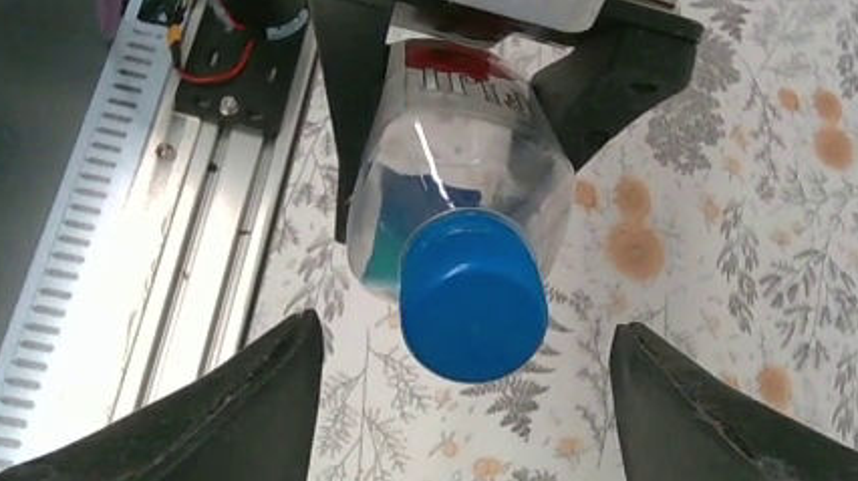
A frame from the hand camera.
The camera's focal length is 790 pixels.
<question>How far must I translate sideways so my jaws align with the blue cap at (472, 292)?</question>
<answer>right 0.1 centimetres</answer>
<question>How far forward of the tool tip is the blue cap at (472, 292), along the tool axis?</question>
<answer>1.0 centimetres</answer>
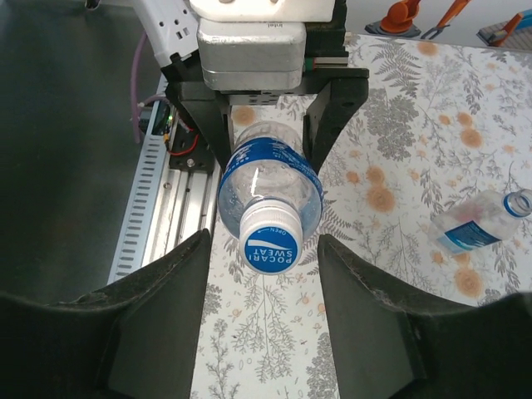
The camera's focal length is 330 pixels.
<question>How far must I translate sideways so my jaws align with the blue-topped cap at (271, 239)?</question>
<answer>right 0.3 centimetres</answer>
